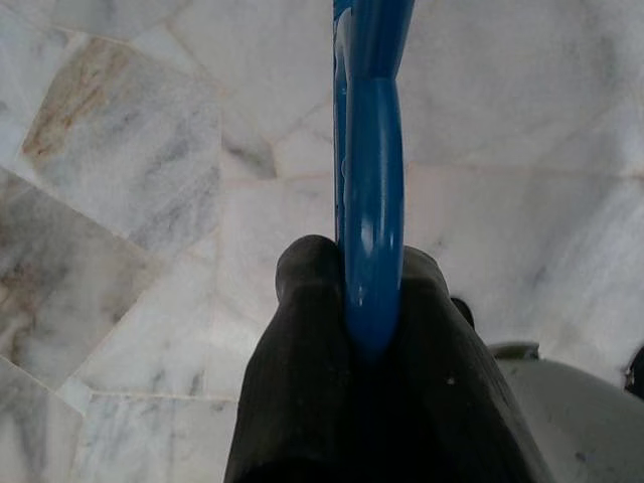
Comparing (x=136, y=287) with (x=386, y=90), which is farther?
(x=136, y=287)

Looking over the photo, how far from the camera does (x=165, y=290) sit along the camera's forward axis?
2.401 ft

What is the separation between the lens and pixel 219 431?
27.91 inches

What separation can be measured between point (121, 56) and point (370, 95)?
86.1 centimetres

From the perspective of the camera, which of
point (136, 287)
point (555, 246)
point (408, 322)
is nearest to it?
point (408, 322)

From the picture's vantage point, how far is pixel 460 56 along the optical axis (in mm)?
659

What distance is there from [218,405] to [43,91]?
681 mm

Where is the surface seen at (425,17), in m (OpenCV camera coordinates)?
(0.164, -0.368, 0.670)

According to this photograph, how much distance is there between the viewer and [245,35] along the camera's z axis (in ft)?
2.38

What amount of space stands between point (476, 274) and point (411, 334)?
625 millimetres

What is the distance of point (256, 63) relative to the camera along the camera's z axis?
0.72 metres

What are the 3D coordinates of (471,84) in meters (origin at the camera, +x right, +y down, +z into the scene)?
(0.234, -0.253, 0.655)

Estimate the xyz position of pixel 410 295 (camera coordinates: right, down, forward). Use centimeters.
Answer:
(1.4, 0.9, 7.0)

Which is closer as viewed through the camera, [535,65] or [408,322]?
[408,322]

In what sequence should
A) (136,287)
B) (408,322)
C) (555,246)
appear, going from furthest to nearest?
(136,287) → (555,246) → (408,322)

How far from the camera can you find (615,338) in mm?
618

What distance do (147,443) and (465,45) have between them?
34.33 inches

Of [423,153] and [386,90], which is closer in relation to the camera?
[386,90]

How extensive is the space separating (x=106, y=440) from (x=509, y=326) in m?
0.73

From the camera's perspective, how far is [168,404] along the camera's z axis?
28.53 inches

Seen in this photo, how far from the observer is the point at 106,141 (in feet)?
2.49

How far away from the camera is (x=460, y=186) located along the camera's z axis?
2.142 feet

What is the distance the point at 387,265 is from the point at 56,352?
0.89m
